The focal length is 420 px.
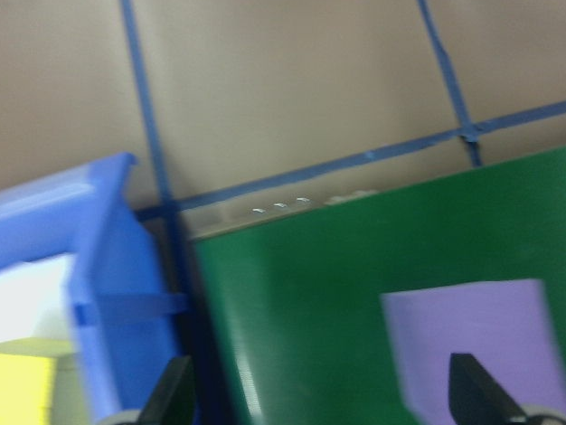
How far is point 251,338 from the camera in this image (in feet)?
0.809

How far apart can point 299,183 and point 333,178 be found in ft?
0.088

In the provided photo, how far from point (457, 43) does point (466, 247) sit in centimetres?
18.6

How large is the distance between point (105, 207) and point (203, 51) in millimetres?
178

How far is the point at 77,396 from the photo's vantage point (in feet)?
0.840

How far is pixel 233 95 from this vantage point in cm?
34.9

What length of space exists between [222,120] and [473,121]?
0.658 feet

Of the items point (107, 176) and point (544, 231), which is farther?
point (107, 176)

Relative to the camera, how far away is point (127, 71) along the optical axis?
0.361 metres

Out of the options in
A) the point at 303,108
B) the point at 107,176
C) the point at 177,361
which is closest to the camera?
the point at 177,361

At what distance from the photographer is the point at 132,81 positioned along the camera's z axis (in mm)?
359

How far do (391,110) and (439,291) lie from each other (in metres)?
0.160

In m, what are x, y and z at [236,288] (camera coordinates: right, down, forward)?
(-0.028, 0.046, 0.252)

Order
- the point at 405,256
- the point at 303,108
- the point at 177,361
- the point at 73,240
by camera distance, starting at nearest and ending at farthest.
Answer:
the point at 177,361, the point at 405,256, the point at 73,240, the point at 303,108

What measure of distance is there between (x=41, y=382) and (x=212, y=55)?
0.885ft

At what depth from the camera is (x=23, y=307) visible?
299 millimetres

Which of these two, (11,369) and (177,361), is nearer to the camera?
(177,361)

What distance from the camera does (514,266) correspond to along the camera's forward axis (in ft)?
0.790

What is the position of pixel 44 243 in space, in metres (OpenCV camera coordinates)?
(-0.171, 0.022, 0.302)

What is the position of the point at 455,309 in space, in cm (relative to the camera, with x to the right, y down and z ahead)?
(9.8, 5.5, 23.6)

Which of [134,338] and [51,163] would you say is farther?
[51,163]

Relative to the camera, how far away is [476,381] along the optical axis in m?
0.121

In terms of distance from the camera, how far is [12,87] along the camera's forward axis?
0.369m
